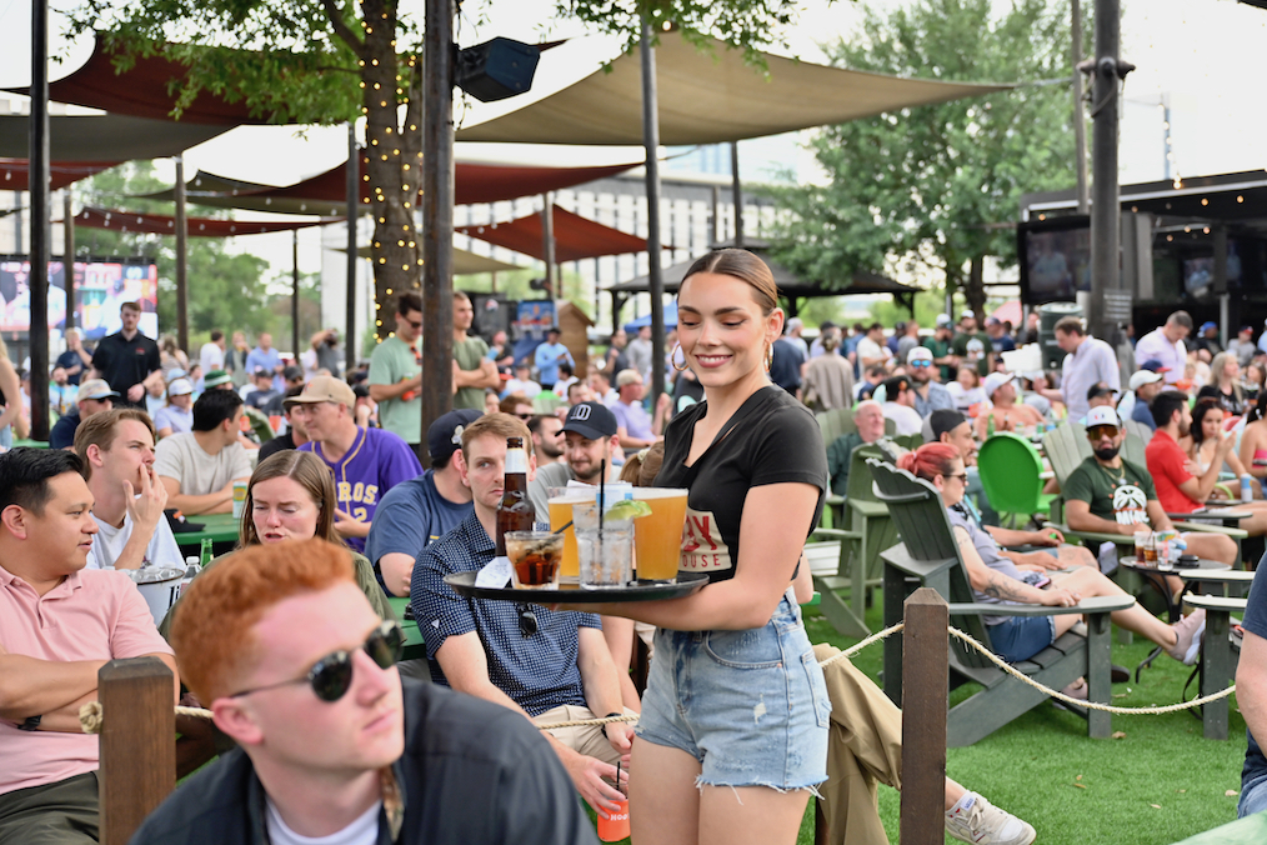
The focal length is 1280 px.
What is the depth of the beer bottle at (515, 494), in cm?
302.1
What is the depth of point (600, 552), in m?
1.792
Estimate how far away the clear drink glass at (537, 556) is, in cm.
183.5
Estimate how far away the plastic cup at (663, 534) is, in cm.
182.1
